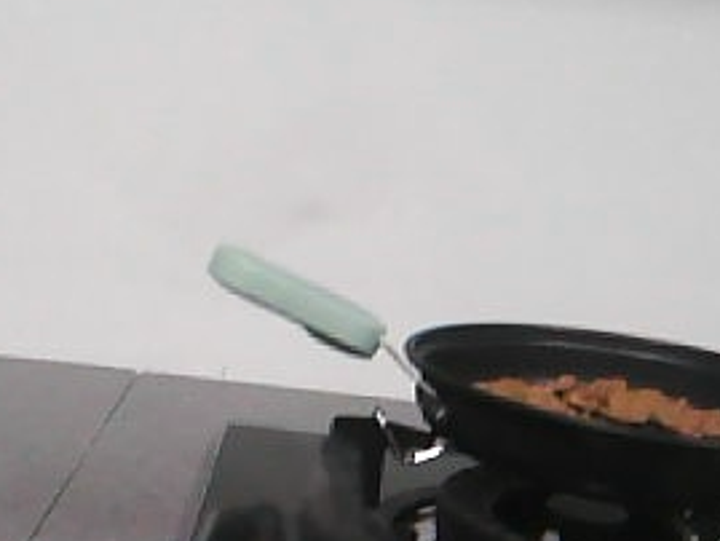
Of the spot at pixel [36, 539] and the spot at pixel [175, 52], the one in front from the camera's view is the spot at pixel [36, 539].
As for the spot at pixel [151, 164] and the spot at pixel [392, 534], the farther away is the spot at pixel [151, 164].
The spot at pixel [20, 494] has a depth from the camera of 54 cm.
The camera's distance to the spot at pixel [368, 210] comes out to 74 cm.
